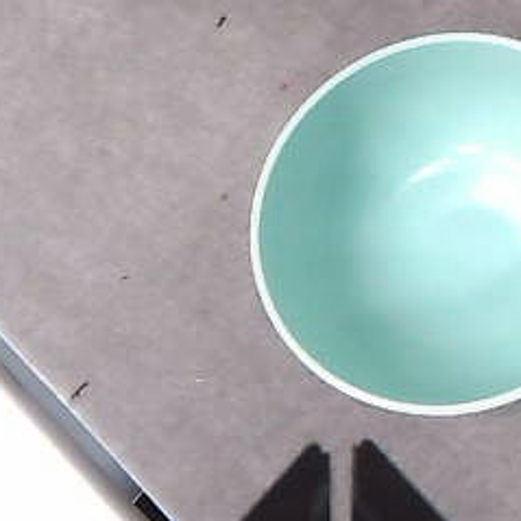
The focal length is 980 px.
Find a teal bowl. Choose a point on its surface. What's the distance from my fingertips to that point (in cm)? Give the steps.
Where the fingertips would meet: pixel (343, 476), depth ≈ 12.3 cm
Teal bowl: pixel (452, 206), depth ≈ 34.5 cm
Ahead = object depth - fingertip depth = 34.5 - 12.3 = 22.2 cm
Right of the fingertips ≈ 4.0 cm
Down from the fingertips ≈ -4.2 cm
Total distance = sqrt(ahead^2 + right^2 + down^2) = sqrt(22.2^2 + 4.0^2 + (-4.2)^2) = 22.9 cm
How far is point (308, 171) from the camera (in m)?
0.322
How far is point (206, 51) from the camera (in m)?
0.401
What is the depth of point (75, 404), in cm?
37.1
